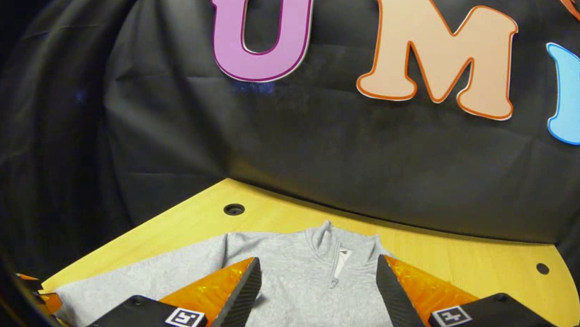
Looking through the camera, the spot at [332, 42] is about 410 mm away.
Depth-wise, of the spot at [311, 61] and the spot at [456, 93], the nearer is the spot at [456, 93].
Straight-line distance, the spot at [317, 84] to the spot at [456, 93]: 299 mm.
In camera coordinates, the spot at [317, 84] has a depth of 465 mm.
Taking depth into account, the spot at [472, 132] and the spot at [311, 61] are 392 mm apart.
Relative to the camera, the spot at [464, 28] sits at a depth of 281 mm.
